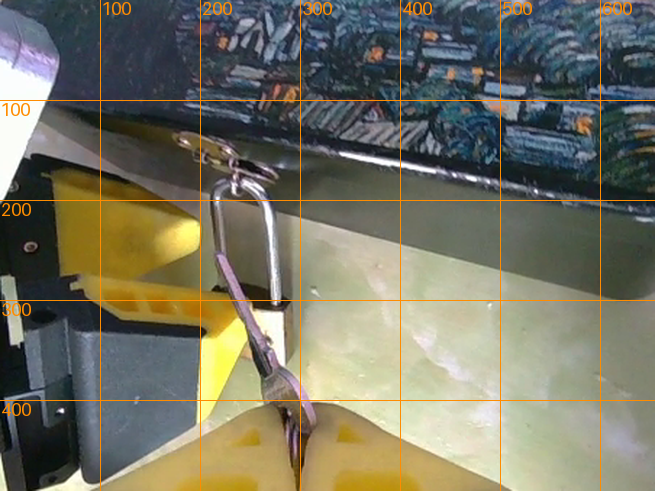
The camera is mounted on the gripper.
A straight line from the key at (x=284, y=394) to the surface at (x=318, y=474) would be 0.02m long.
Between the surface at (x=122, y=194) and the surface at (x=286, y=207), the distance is 0.06m.
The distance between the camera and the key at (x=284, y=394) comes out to 0.09m.
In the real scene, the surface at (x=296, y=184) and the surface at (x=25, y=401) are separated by 0.10m, point to point.
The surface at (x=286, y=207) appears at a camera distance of 0.22m.
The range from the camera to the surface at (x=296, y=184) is 0.18m.
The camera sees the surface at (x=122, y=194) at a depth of 0.21m.
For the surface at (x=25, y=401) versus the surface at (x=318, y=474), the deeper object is the surface at (x=25, y=401).
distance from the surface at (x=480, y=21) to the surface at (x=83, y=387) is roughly 0.13m
